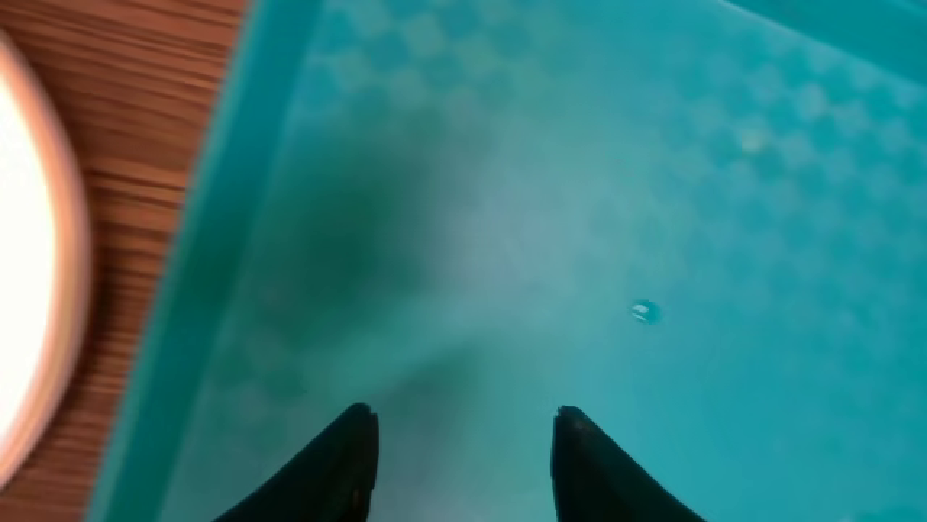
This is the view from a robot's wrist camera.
Q: Report fingertip-to-round white plastic plate at (44, 212) range. Answer in a sentence.
A: I estimate 120mm.
Q: How far left or right, up or down, and forward or back must the fingertips move to reach the tray at (552, 203)? Answer in a sentence.
A: Go 29mm right, 21mm up and 77mm forward.
